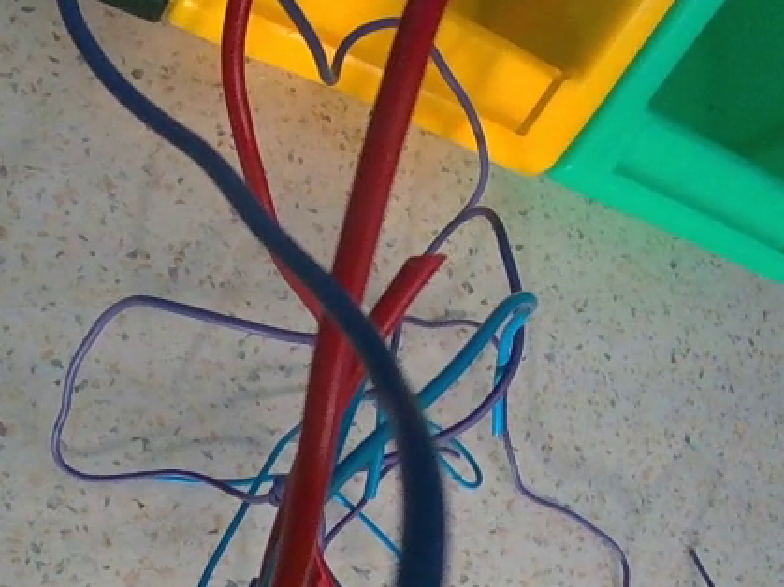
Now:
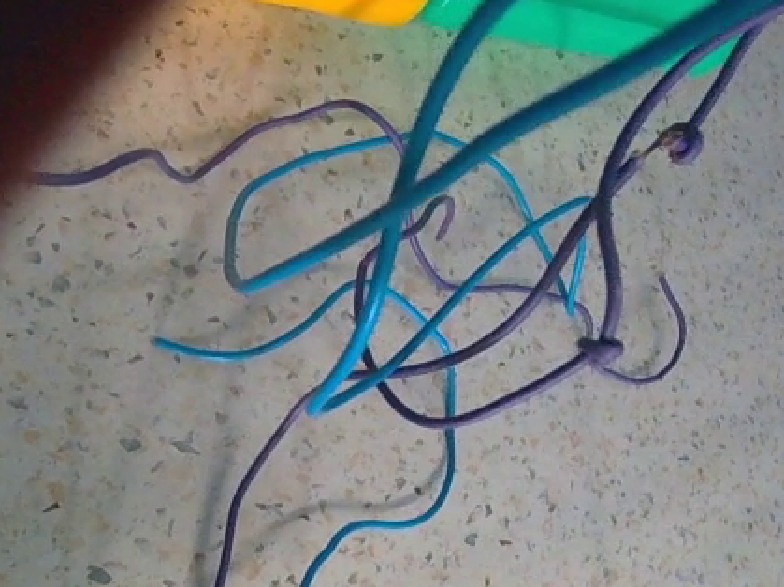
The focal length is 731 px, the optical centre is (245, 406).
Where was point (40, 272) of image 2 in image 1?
[242, 365]
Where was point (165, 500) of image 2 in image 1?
hidden
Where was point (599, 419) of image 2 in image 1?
[643, 570]
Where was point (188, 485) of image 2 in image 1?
hidden
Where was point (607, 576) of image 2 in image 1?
out of view
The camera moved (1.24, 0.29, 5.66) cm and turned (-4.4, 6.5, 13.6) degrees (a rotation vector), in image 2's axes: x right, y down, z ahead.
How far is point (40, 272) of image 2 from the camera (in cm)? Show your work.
In image 1: (242, 365)
Lens distortion: small
Without the rotation = (242, 365) rotated by (4.4, -6.5, -13.6) degrees = (143, 320)
Parallax in x = 143 − 40 = 103 px
Pixels from centre = 143 − 245 = -102 px
Depth = (focal length × move right − pixels from centre × move ahead) ÷ parallax = (731 × 1.24 − (-102) × 5.66) ÷ 103 = (906.44 − (-577.32)) ÷ 103 = 1483.76 ÷ 103 = 14.4 cm
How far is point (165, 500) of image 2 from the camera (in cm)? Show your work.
In image 1: hidden, so can't triangulate
Depth by eye ≈ 14.9 cm
